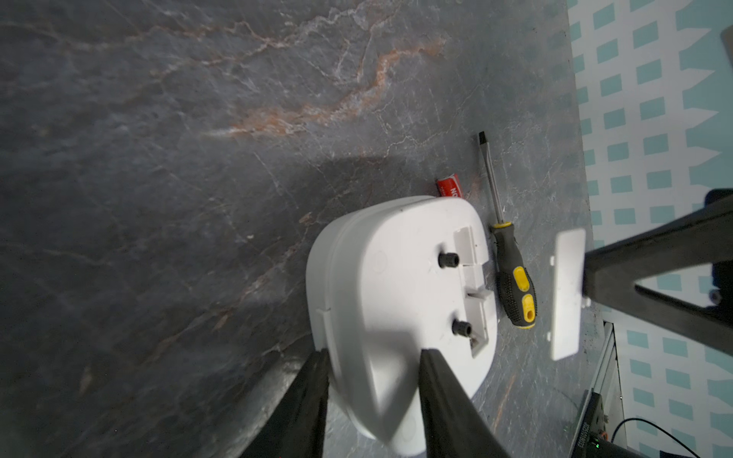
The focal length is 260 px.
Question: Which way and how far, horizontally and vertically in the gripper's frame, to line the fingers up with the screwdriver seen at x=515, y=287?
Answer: 118 mm right, 50 mm down

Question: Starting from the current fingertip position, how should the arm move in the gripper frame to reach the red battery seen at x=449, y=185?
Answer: 52 mm right, 32 mm up, 100 mm forward

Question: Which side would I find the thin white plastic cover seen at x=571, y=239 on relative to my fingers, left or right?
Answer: Right

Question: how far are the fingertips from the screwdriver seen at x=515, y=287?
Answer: 163 mm

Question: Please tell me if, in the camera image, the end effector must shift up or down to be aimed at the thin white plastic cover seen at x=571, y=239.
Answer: Up

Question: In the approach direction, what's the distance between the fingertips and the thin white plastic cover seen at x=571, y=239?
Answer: 39 mm

